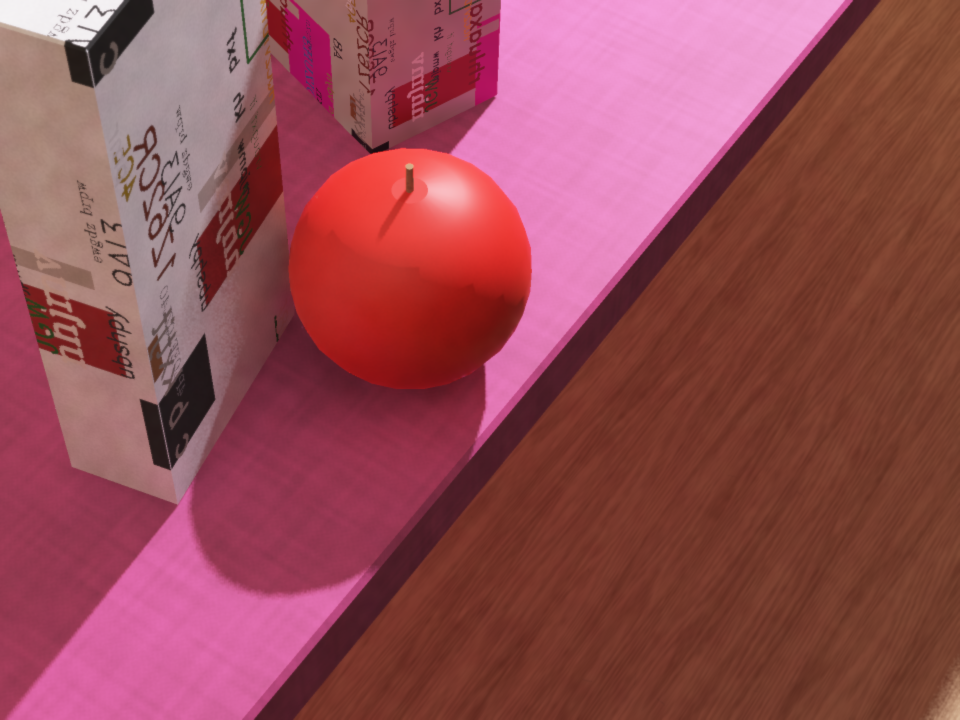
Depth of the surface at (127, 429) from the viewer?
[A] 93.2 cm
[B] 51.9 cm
B
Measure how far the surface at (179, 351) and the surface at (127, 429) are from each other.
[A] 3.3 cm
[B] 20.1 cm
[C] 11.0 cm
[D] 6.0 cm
A
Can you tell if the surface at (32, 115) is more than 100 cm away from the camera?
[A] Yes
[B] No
B
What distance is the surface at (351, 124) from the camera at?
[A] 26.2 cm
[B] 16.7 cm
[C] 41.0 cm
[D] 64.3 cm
D
